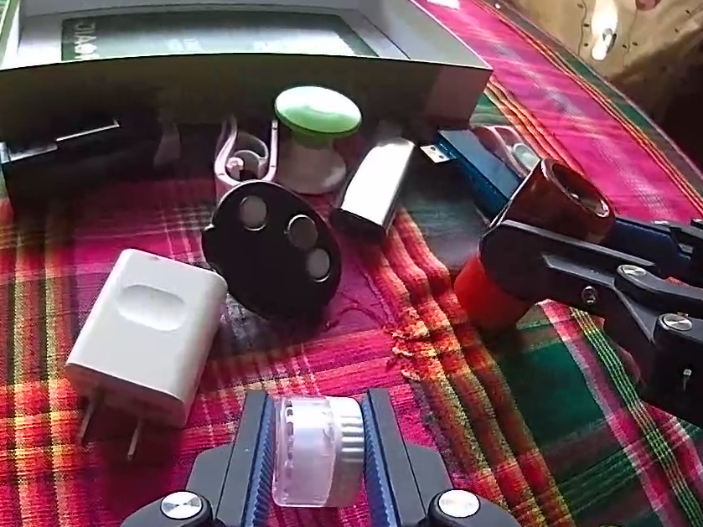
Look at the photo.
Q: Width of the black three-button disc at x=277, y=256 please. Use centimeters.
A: 4.5 cm or so.
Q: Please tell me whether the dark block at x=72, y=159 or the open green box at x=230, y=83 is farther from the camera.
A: The open green box, I'd say.
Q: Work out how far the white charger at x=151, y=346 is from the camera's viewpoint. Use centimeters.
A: Looks like 12.2 cm.
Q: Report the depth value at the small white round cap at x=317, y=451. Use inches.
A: 4.3 in.
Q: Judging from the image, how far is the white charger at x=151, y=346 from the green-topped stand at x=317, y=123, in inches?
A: The distance is about 4.1 in.
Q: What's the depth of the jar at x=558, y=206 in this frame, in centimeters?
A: About 13.7 cm from the camera.
